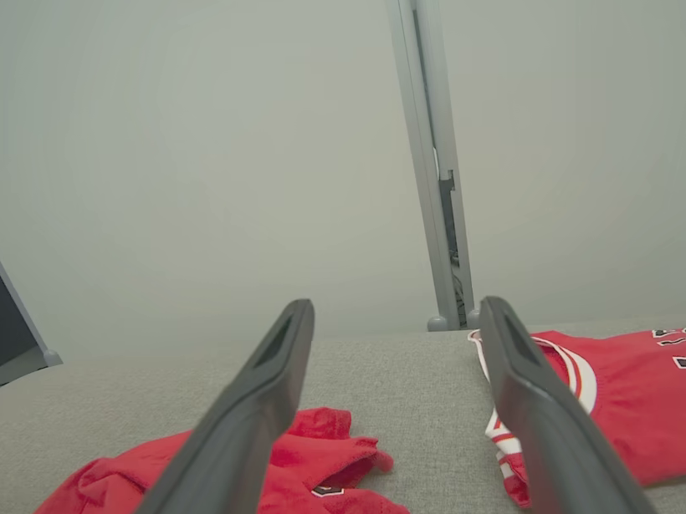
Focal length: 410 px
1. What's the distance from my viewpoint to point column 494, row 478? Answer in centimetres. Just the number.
26.1
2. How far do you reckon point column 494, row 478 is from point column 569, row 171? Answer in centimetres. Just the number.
52.3
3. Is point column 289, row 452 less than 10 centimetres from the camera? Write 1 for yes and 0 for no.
0
